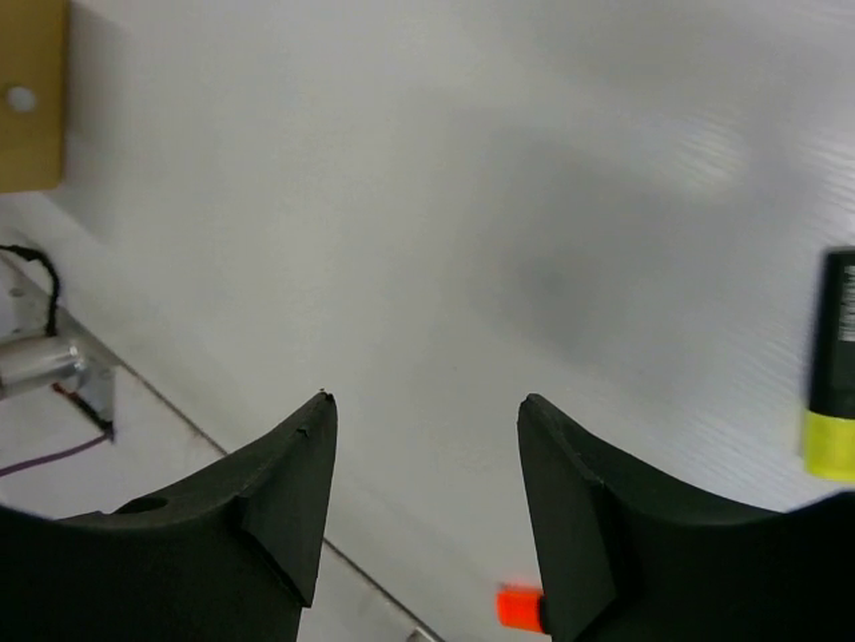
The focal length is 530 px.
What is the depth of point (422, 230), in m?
0.33
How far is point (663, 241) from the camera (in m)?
0.26
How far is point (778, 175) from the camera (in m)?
0.23
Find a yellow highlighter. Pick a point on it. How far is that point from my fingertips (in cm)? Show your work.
Where the fingertips would meet: pixel (427, 404), depth ~ 14.9 cm
Yellow highlighter: pixel (830, 424), depth ~ 23.4 cm
Ahead = object depth - fingertip depth = 23.4 - 14.9 = 8.5 cm
Right of the fingertips ~ 18.0 cm
Down from the fingertips ~ 2.2 cm
Straight-line distance = sqrt(ahead**2 + right**2 + down**2) = sqrt(8.5**2 + 18.0**2 + 2.2**2) = 20.0 cm
